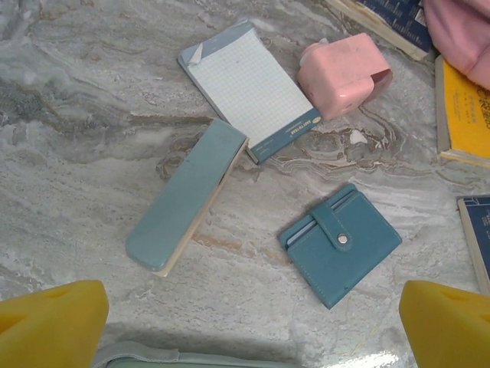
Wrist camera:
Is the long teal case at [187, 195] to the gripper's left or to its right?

From what I can see, left.

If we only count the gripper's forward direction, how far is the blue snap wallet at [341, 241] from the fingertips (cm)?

About 17.1cm along the axis.

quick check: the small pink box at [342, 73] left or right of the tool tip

I'd say right.

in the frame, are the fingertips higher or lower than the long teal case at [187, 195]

In the frame, the fingertips appear lower than the long teal case at [187, 195].

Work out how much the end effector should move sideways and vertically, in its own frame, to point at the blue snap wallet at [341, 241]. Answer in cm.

Move the gripper 8.6cm to the right and 10.4cm down.

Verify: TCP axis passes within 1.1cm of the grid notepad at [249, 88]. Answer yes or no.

no

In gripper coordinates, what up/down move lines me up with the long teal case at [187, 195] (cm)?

The up/down move of the end effector in its own frame that lines it up with the long teal case at [187, 195] is 3.8cm down.

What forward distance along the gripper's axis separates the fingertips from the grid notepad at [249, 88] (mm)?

268mm from the fingertips.

